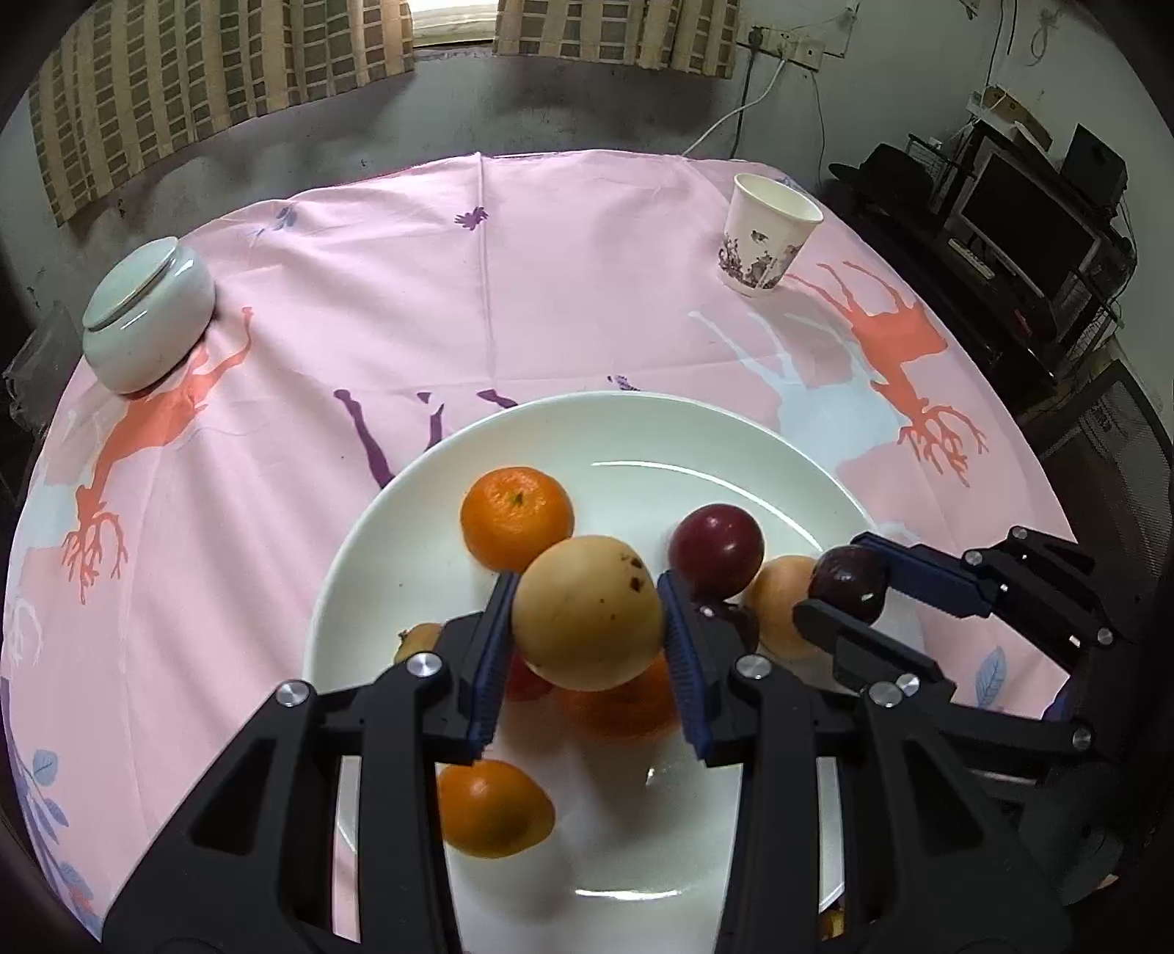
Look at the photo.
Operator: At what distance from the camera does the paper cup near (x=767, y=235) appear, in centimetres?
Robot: ~27.0 centimetres.
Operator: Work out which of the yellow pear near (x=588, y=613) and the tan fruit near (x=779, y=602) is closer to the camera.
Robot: The yellow pear.
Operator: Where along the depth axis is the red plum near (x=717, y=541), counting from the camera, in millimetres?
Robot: ~166 millimetres.
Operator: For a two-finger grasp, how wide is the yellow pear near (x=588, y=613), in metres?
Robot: ~0.035 metres.
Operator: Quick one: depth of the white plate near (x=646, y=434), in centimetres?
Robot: ~21.0 centimetres.
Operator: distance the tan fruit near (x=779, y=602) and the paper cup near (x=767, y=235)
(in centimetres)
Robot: ~24.8 centimetres.
